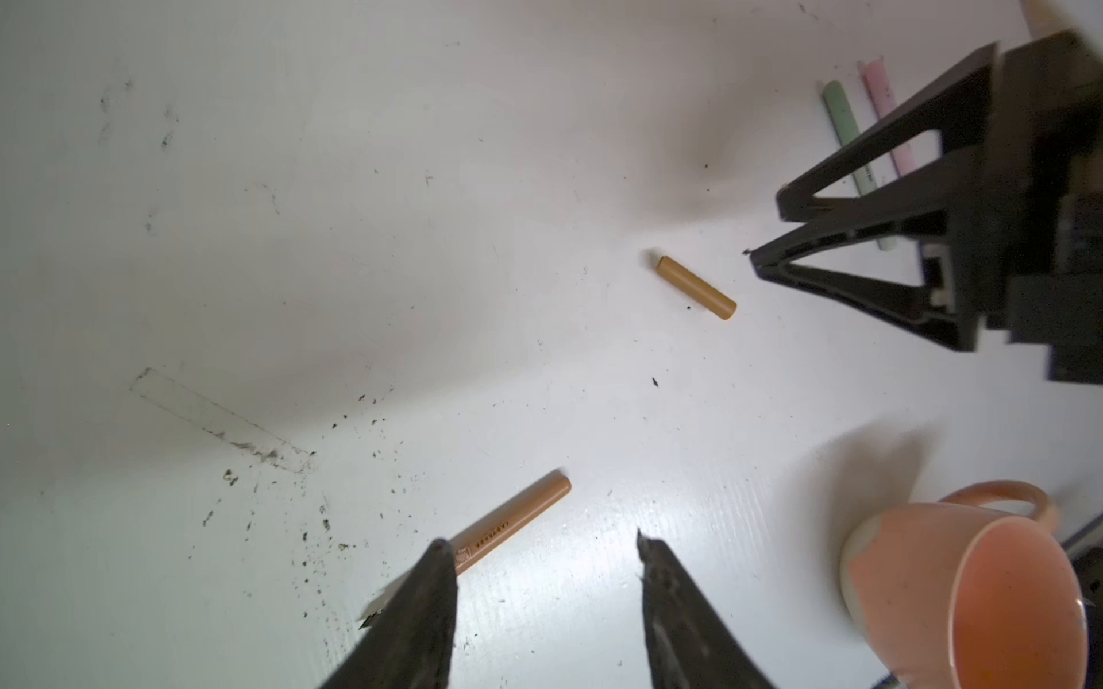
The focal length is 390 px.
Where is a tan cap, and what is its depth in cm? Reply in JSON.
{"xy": [695, 287], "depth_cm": 25.8}
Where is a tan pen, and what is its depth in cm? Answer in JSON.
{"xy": [513, 521], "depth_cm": 21.8}
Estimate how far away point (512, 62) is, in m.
0.252
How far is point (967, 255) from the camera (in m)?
0.110
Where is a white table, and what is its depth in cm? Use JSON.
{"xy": [299, 239], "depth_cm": 20.7}
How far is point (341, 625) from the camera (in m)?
0.193
